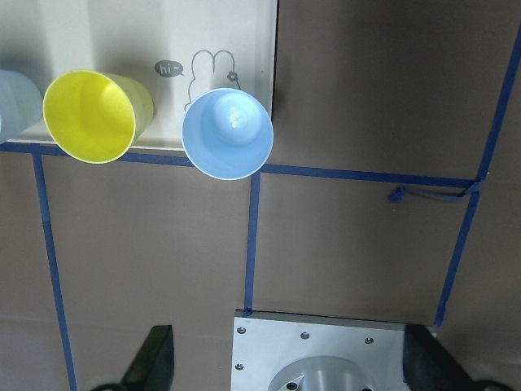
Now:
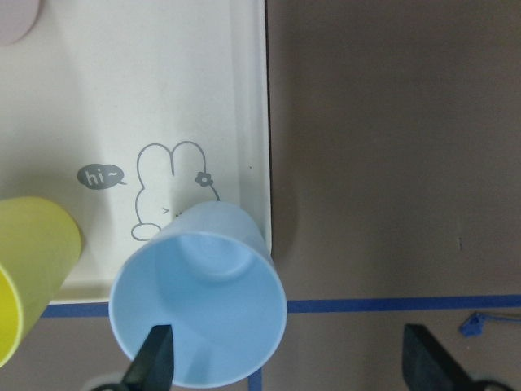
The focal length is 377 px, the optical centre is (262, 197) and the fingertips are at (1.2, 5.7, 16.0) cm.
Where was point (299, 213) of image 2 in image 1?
[290, 106]
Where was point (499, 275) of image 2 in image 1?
[417, 161]
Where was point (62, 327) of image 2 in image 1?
[135, 168]
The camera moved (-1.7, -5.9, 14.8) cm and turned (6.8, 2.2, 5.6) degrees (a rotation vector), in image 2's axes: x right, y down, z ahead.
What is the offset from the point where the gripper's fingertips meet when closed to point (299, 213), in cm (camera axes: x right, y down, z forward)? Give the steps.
Same point in image 1: (290, 106)
Lens distortion: small
With the camera's turn undone = (290, 106) rotated by (-6.8, -2.2, -5.6) degrees = (268, 151)
Disparity in y = 151 − 213 = -62 px
Pixels from centre = 151 − 197 = -46 px
Depth = (focal length × move down − pixels from centre × move ahead) / disparity = (377 × (-5.9) − (-46) × 14.8) / (-62) = (-2224.3 − (-680.8)) / (-62) = -1543.5 / (-62) = 24.9 cm
Right of the camera = (x − centre x) × depth / focal length = (299 − 262) × 24.9 / 377 = 2.4 cm
Down from the camera = (y − centre y) × depth / focal length = (213 − 197) × 24.9 / 377 = 1.1 cm
Offset = (right, down, depth) − fingertips = (2.4, 1.1, 24.9) − (1.2, 5.7, 16.0) = (1.2, -4.6, 8.9) cm
Would the fingertips close on that exact spot? no
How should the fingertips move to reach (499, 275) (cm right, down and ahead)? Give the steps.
Same point in image 1: (417, 161)
Lens distortion: small
With the camera's turn undone = (417, 161) rotated by (-6.8, -2.2, -5.6) degrees = (397, 192)
Disparity in x = 397 − 499 = -102 px
Pixels from centre = 397 − 262 = 135 px
Depth = (focal length × move right − pixels from centre × move ahead) / disparity = (377 × (-1.7) − 135 × 14.8) / (-102) = (-640.9 − 1998) / (-102) = -2638.9 / (-102) = 25.9 cm
Right of the camera = (x − centre x) × depth / focal length = (499 − 262) × 25.9 / 377 = 16.3 cm
Down from the camera = (y − centre y) × depth / focal length = (275 − 197) × 25.9 / 377 = 5.4 cm
Offset = (right, down, depth) − fingertips = (16.3, 5.4, 25.9) − (1.2, 5.7, 16.0) = (15.1, -0.3, 9.9) cm
Would the fingertips close on that exact spot? no
